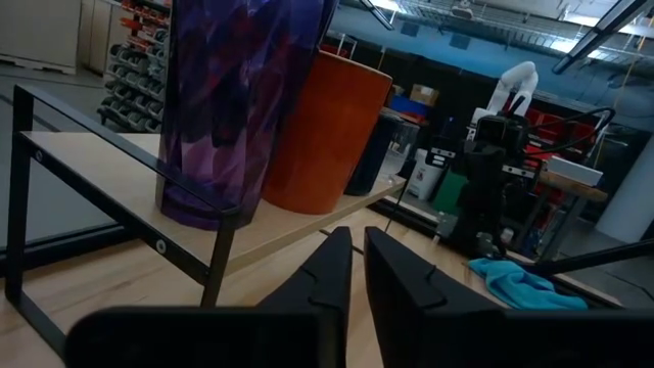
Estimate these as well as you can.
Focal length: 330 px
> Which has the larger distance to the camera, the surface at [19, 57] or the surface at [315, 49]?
The surface at [19, 57].
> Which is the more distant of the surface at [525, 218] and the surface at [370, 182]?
The surface at [525, 218].
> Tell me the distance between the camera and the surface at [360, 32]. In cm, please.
511 centimeters.
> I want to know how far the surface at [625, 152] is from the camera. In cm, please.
433 centimeters.
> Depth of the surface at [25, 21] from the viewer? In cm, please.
368 centimeters.
